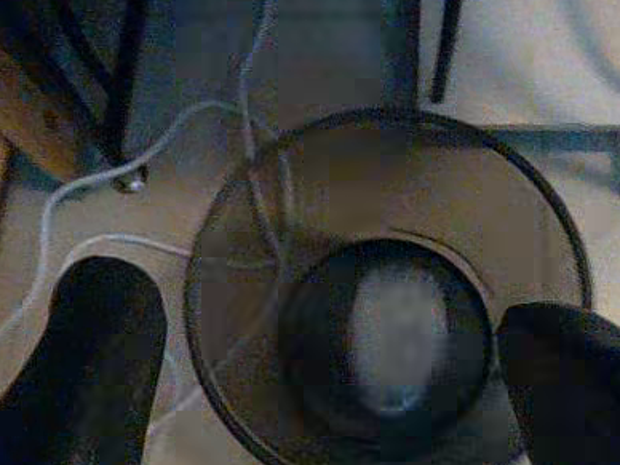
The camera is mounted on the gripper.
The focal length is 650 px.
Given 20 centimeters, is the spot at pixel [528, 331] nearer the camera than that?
yes

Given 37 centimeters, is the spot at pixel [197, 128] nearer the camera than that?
no

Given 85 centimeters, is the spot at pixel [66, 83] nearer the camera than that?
yes

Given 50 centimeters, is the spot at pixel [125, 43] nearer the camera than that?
no

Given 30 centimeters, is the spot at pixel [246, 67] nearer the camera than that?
no

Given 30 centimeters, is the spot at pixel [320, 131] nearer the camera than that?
no

